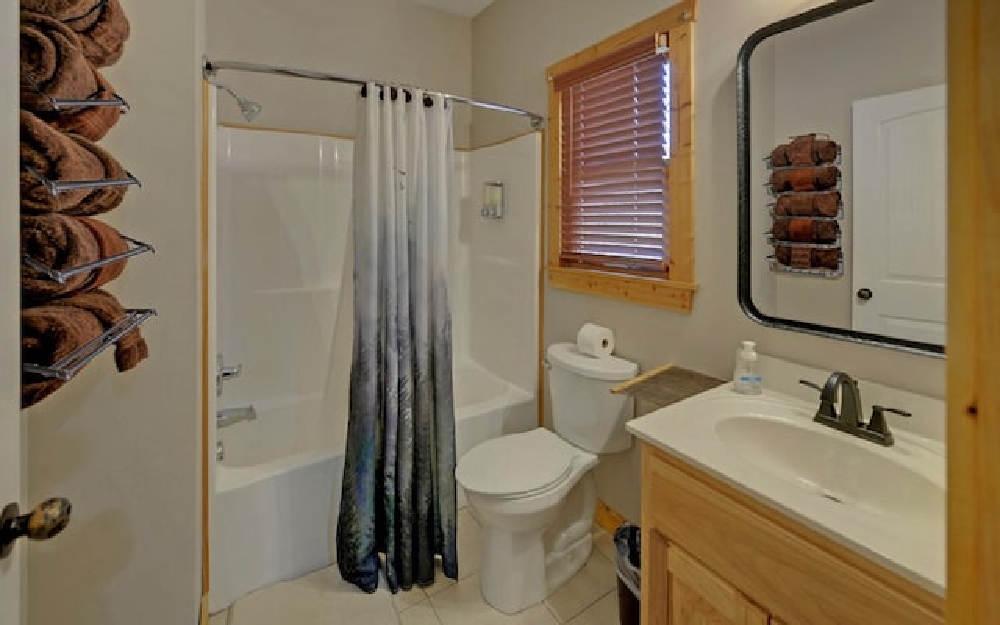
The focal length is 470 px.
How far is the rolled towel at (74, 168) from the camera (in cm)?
58.4
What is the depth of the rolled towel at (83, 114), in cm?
68.6
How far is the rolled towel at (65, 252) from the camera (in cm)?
60.9
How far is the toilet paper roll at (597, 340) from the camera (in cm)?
189.3
